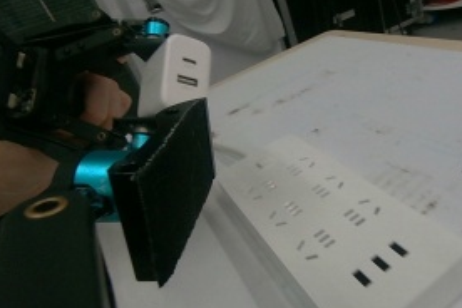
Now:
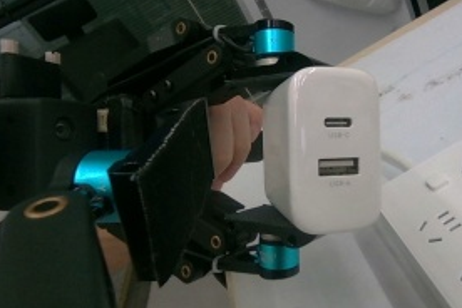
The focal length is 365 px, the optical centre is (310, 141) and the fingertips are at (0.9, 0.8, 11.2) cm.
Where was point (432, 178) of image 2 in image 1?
[262, 160]
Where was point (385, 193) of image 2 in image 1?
[227, 172]
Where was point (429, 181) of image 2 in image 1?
[259, 162]
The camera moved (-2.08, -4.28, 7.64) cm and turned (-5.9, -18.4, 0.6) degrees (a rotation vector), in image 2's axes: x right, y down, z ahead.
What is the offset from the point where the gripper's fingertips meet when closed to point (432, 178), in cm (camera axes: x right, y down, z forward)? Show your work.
In image 1: (262, 160)
Lens distortion: small
With the camera's turn undone = (262, 160) rotated by (5.9, 18.4, -0.6) degrees = (380, 122)
Shift in y = 122 - 178 = -56 px
Pixels from centre = 122 - 141 = -19 px
Depth = (focal length × move down - pixels from centre × move ahead) / shift = (365 × (-4.28) - (-19) × 7.64) / (-56) = (-1562.2 - (-145.16)) / (-56) = -1417.04 / (-56) = 25.3 cm
Right of the camera = (x - centre x) × depth / focal length = (432 - 310) × 25.3 / 365 = 8.5 cm
Down from the camera = (y - centre y) × depth / focal length = (178 - 141) × 25.3 / 365 = 2.6 cm
From the fingertips = (right, down, depth) - fingertips = (8.5, 2.6, 25.3) - (0.9, 0.8, 11.2) = (7.6, 1.8, 14.1) cm
Would closing now pinch that exact spot? no
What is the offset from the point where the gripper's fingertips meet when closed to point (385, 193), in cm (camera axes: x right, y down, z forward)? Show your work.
In image 1: (227, 172)
Lens distortion: small
With the camera's turn undone = (227, 172) rotated by (5.9, 18.4, -0.6) degrees = (346, 134)
Shift in y = 134 - 193 = -59 px
Pixels from centre = 134 - 141 = -7 px
Depth = (focal length × move down - pixels from centre × move ahead) / shift = (365 × (-4.28) - (-7) × 7.64) / (-59) = (-1562.2 - (-53.48)) / (-59) = -1508.72 / (-59) = 25.6 cm
Right of the camera = (x - centre x) × depth / focal length = (385 - 310) × 25.6 / 365 = 5.3 cm
Down from the camera = (y - centre y) × depth / focal length = (193 - 141) × 25.6 / 365 = 3.6 cm
From the fingertips = (right, down, depth) - fingertips = (5.3, 3.6, 25.6) - (0.9, 0.8, 11.2) = (4.4, 2.8, 14.4) cm
Would closing now pinch that exact spot? no
